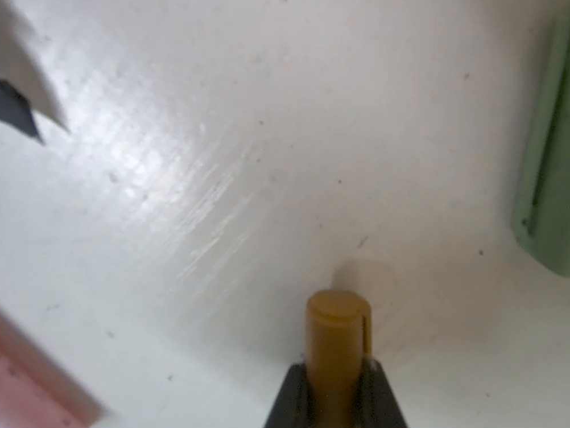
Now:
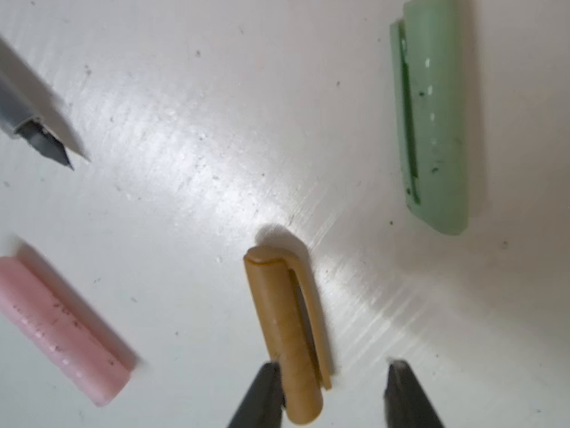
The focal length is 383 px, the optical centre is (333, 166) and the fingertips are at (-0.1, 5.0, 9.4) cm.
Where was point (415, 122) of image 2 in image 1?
[562, 141]
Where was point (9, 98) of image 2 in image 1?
out of view
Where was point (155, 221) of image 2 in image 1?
[165, 230]
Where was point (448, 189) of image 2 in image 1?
out of view
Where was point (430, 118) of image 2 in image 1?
out of view
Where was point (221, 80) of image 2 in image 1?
[310, 42]
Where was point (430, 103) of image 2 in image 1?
out of view
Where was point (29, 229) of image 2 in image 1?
out of view
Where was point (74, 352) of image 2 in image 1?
[10, 416]
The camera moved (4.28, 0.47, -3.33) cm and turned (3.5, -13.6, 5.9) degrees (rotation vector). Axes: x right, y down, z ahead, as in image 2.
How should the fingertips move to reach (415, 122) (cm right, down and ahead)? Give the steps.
Match in image 1: (562, 141)
Lens distortion: small
Without the rotation = (562, 141) rotated by (-3.5, 13.6, -5.9) degrees = (704, 129)
Disparity in x = 704 - 415 = 289 px
Pixels from centre = 704 - 333 = 371 px
Depth = (focal length * move right - pixels from centre * move ahead) / disparity = (383 * 4.28 - 371 * (-3.33)) / 289 = (1639.24 - (-1235.43)) / 289 = 2874.67 / 289 = 9.9 cm
Right of the camera = (x - centre x) * depth / focal length = (415 - 333) * 9.9 / 383 = 2.1 cm
Down from the camera = (y - centre y) * depth / focal length = (122 - 166) * 9.9 / 383 = -1.1 cm
From the fingertips = (right, down, depth) - fingertips = (2.1, -1.1, 9.9) - (-0.1, 5.0, 9.4) = (2.2, -6.1, 0.5) cm
Would closing now pinch that exact spot? no
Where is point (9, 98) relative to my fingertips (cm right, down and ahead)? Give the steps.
Match in image 1: out of view, so can't triangulate
Depth by eye ~ 10.7 cm
Right of the camera = (x - centre x) * depth / focal length = (9 - 333) * 10.7 / 383 = -9.1 cm
Down from the camera = (y - centre y) * depth / focal length = (98 - 166) * 10.7 / 383 = -1.9 cm
From the fingertips = (right, down, depth) - fingertips = (-9.1, -1.9, 10.7) - (-0.1, 5.0, 9.4) = (-9.0, -6.9, 1.3) cm
Would closing now pinch that exact spot? no
